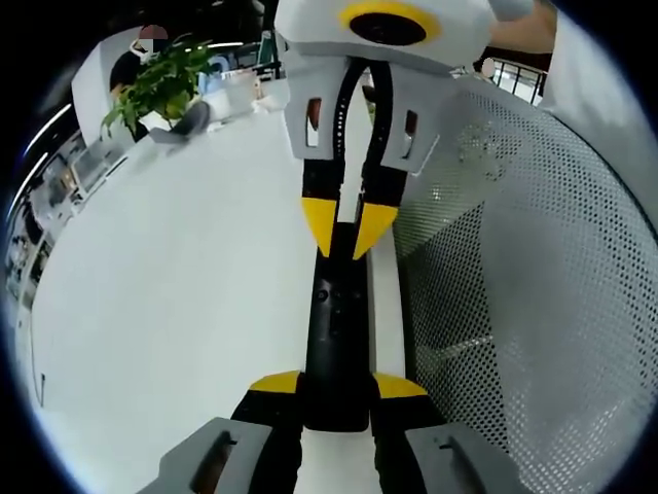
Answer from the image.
which one closer to camera, the spot at pixel <217, 259> or the spot at pixel <292, 172>?
A) the spot at pixel <292, 172> B) the spot at pixel <217, 259>
Answer:
B)
In this picture, how far from the camera is the spot at pixel <521, 287>?
A) 37 mm B) 54 mm C) 117 mm D) 80 mm
Answer:
C)
Compute the norm of the vector from the spot at pixel <182, 311> to the spot at pixel <198, 388>.
A) 69 mm B) 34 mm
Answer:
A)
Which lies at the greater depth: the spot at pixel <176, 360> or the spot at pixel <182, 311>?
A) the spot at pixel <176, 360> B) the spot at pixel <182, 311>
Answer:
B)
Checking: how far is the spot at pixel <198, 388> from my camera right now?
A) 115 mm B) 53 mm
Answer:
A)
For this image, determine the depth of the spot at pixel <300, 293>.
A) 241 mm B) 538 mm C) 161 mm D) 360 mm
Answer:
C)
